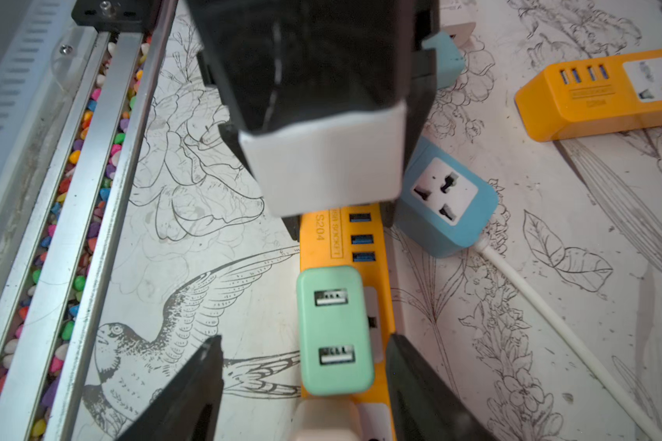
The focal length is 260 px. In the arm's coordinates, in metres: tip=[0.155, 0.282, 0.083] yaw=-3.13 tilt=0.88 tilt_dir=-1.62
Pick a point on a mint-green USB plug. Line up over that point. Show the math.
Mint-green USB plug: at (332, 328)
Spot straight below the gripper: (307, 353)
Gap right in the picture ≈ 0.009 m
Gap up in the picture ≈ 0.007 m
Picture right, in the arm's axes = (cos(yaw), sin(yaw)) = (cos(-3.13), sin(-3.13)) = (-1.000, -0.012)
Picture up, in the arm's axes = (-sin(yaw), cos(yaw)) = (0.012, -1.000)
Move = gap right × picture right + gap up × picture up = 0.009 × (-1.000, -0.012) + 0.007 × (0.012, -1.000) = (-0.009, -0.007) m
Target = tip + move = (0.155, 0.282) + (-0.009, -0.007) = (0.146, 0.275) m
Distance to move = √((-0.009)² + (-0.007)²) = 0.011 m
Already lined up (within 0.02 m)? 0.011 < 0.02, so yes
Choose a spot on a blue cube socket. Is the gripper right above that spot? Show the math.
Blue cube socket: at (447, 196)
Spot straight below the gripper: (307, 353)
Gap right in the picture ≈ 0.092 m
Gap up in the picture ≈ 0.079 m
Picture right, in the arm's axes = (cos(yaw), sin(yaw)) = (cos(-3.13), sin(-3.13)) = (-1.000, -0.012)
Picture up, in the arm's axes = (-sin(yaw), cos(yaw)) = (0.012, -1.000)
Move = gap right × picture right + gap up × picture up = 0.092 × (-1.000, -0.012) + 0.079 × (0.012, -1.000) = (-0.091, -0.080) m
Target = tip + move = (0.155, 0.282) + (-0.091, -0.080) = (0.064, 0.202) m
Distance to move = √((-0.091)² + (-0.080)²) = 0.121 m
Lined up (within 0.02 m)? 0.121 ≥ 0.02, so no
